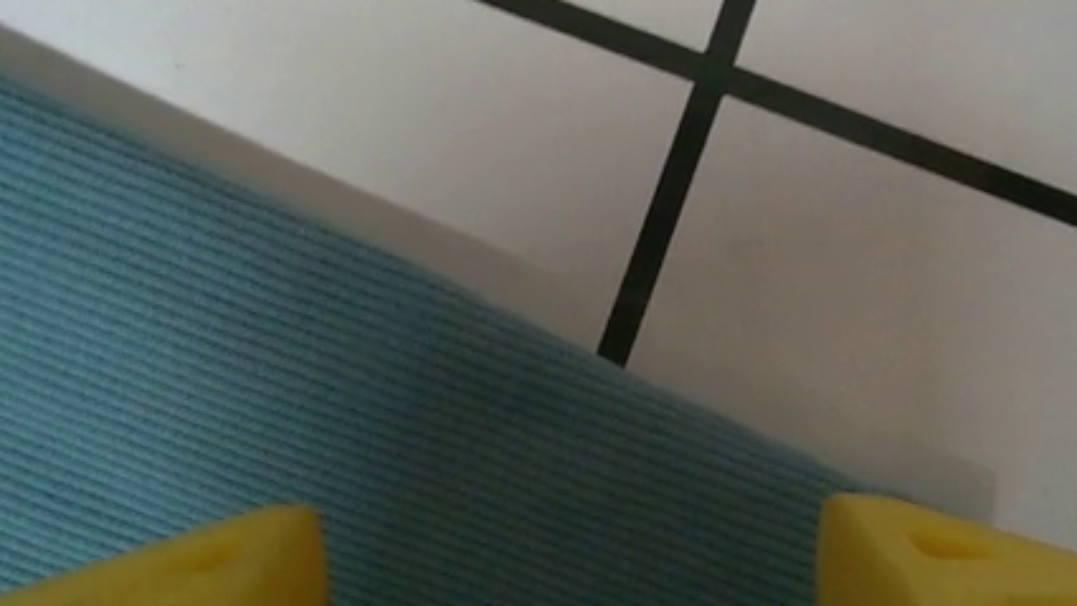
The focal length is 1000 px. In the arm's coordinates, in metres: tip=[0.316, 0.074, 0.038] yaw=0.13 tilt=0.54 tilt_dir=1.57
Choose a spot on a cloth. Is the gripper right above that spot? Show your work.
Cloth: at (117, 404)
Going straight down, the gripper lands at: (552, 496)
Offset right in the image ≈ -0.050 m
Offset up in the image ≈ 0.012 m
Image right, in the arm's axes = (cos(yaw), sin(yaw)) = (cos(0.13), sin(0.13)) = (0.992, 0.130)
Image up, in the arm's axes = (-sin(yaw), cos(yaw)) = (-0.130, 0.992)
Move = offset right × image right + offset up × image up = -0.050 × (0.992, 0.130) + 0.012 × (-0.130, 0.992) = (-0.051, 0.005) m
Target = tip + move = (0.316, 0.074) + (-0.051, 0.005) = (0.265, 0.079) m
Length of the move = √((-0.051)² + 0.005²) = 0.051 m
Lined up (within 0.02 m)? 0.051 ≥ 0.02, so no
